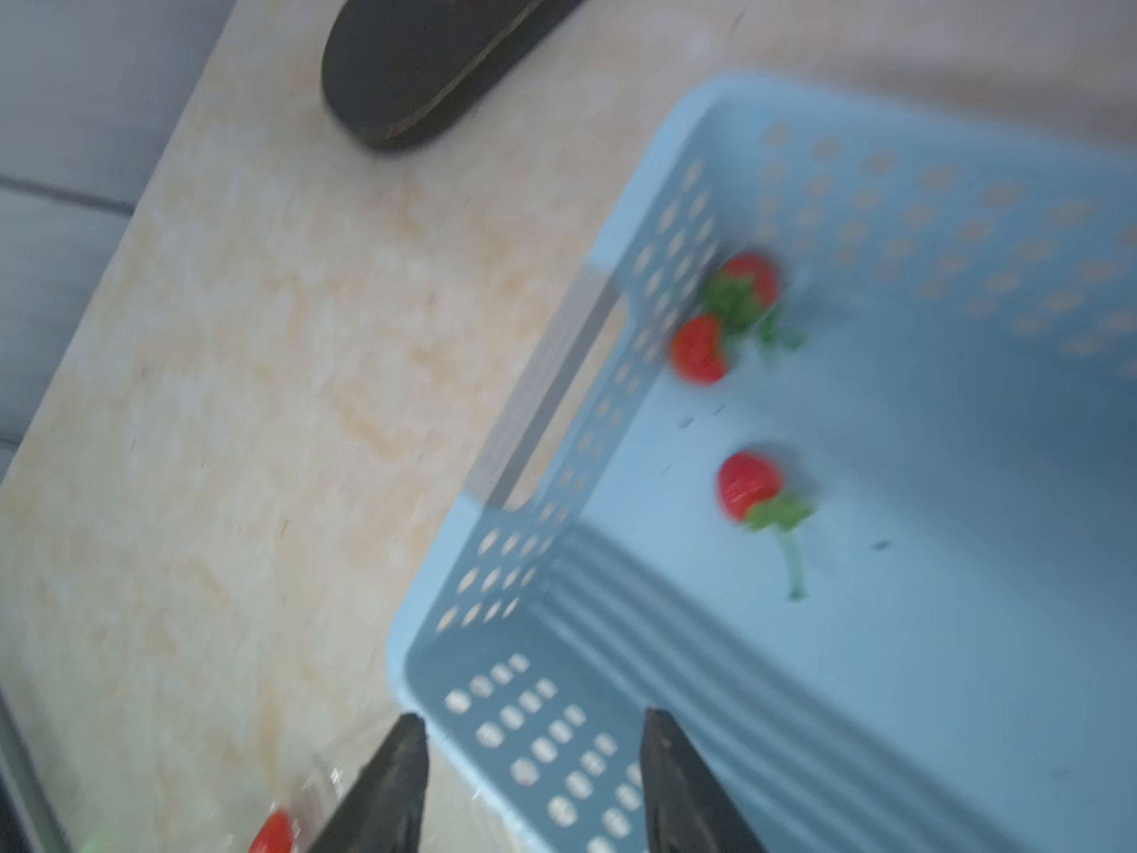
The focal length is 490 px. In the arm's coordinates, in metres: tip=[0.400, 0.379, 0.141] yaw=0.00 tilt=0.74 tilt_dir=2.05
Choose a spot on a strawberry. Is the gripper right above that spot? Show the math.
Strawberry: at (699, 358)
Where the gripper would land: (653, 615)
Offset right in the image ≈ 0.024 m
Offset up in the image ≈ 0.097 m
Image right, in the arm's axes = (cos(yaw), sin(yaw)) = (cos(0.00), sin(0.00)) = (1.000, 0.000)
Image up, in the arm's axes = (-sin(yaw), cos(yaw)) = (0.000, 1.000)
Move = offset right * image right + offset up * image up = 0.024 * (1.000, 0.000) + 0.097 * (0.000, 1.000) = (0.024, 0.097) m
New position = tip + move = (0.400, 0.379) + (0.024, 0.097) = (0.424, 0.476) m
Distance to move = sqrt(0.024^2 + 0.097^2) = 0.100 m
Lined up (within 0.02 m)? 0.100 >= 0.02, so no
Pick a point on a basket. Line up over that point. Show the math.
Basket: at (996, 691)
Where the gripper would land: (653, 615)
Offset right in the image ≈ 0.111 m
Offset up in the image ≈ -0.015 m
Image right, in the arm's axes = (cos(yaw), sin(yaw)) = (cos(0.00), sin(0.00)) = (1.000, 0.000)
Image up, in the arm's axes = (-sin(yaw), cos(yaw)) = (0.000, 1.000)
Move = offset right * image right + offset up * image up = 0.111 * (1.000, 0.000) + (-0.015) * (0.000, 1.000) = (0.111, -0.015) m
New position = tip + move = (0.400, 0.379) + (0.111, -0.015) = (0.511, 0.364) m
Distance to move = sqrt(0.111^2 + (-0.015)^2) = 0.112 m
Lined up before moving (within 0.02 m)? 0.112 >= 0.02, so no
